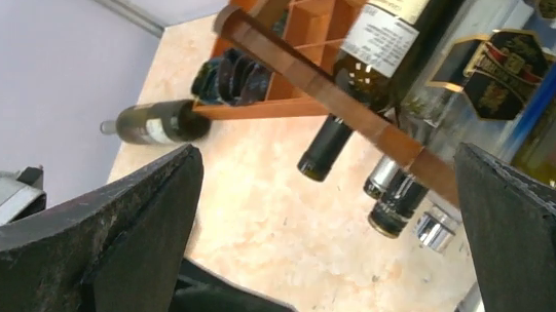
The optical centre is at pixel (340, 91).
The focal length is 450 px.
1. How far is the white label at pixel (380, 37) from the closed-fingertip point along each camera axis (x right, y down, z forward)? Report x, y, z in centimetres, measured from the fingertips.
(3.8, -6.5, 22.2)
